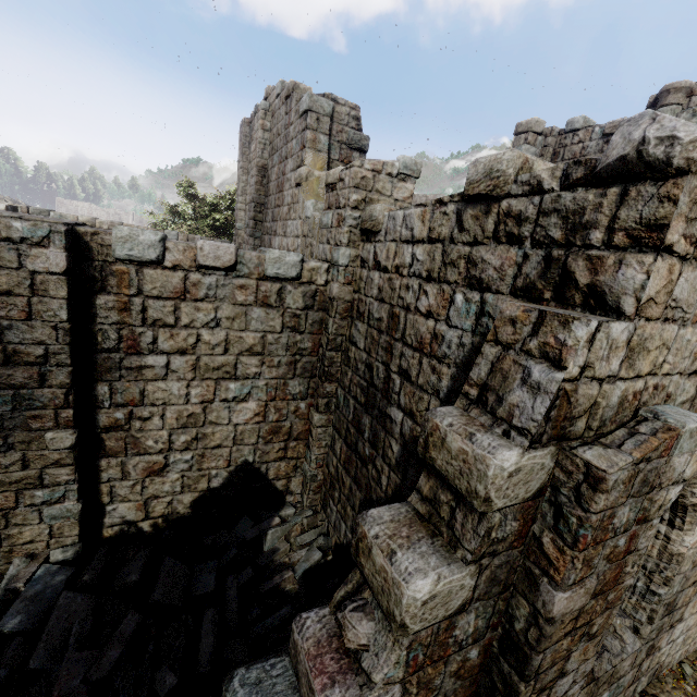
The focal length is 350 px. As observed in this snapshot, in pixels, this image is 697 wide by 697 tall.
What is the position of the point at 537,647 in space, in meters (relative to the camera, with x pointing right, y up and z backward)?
(1.50, -2.37, -2.76)

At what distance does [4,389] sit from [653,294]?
7.42 meters

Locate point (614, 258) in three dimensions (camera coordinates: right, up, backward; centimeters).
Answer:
(200, 67, -262)

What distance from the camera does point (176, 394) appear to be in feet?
20.3

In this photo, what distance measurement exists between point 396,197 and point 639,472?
5.53 m

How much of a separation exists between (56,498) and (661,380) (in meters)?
8.04

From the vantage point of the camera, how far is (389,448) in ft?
17.5

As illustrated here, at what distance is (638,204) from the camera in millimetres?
2486

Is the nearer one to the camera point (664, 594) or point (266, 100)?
point (664, 594)

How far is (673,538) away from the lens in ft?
16.7

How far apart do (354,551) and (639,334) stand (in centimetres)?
283

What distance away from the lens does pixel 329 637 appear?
2859 mm

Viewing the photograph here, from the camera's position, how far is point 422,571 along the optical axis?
2439mm

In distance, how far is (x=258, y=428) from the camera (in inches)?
278

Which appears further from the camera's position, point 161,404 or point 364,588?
point 161,404

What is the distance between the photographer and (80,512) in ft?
18.7

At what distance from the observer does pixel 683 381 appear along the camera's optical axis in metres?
3.23

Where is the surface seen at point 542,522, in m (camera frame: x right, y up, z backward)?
(1.52, -1.36, -2.72)

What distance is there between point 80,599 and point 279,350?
15.4 ft

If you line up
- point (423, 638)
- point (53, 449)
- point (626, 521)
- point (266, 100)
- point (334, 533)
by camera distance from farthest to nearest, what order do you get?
1. point (266, 100)
2. point (334, 533)
3. point (53, 449)
4. point (626, 521)
5. point (423, 638)

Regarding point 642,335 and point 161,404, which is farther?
point 161,404

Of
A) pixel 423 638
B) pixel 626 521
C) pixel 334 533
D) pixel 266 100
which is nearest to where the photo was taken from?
pixel 423 638

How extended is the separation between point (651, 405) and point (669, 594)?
183 inches
